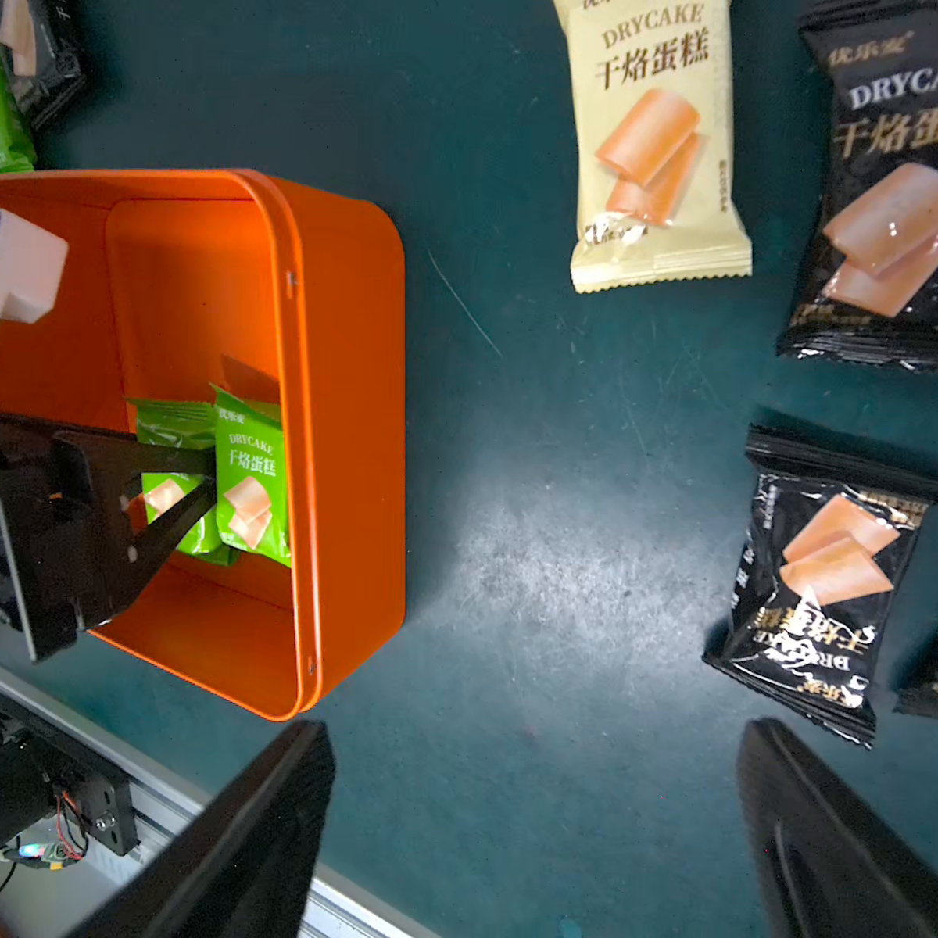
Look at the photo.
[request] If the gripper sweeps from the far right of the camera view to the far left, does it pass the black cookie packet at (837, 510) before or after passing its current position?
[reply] before
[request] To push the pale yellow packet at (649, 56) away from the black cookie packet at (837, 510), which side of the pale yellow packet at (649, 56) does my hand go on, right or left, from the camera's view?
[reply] right
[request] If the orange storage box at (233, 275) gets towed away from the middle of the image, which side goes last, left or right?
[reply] right
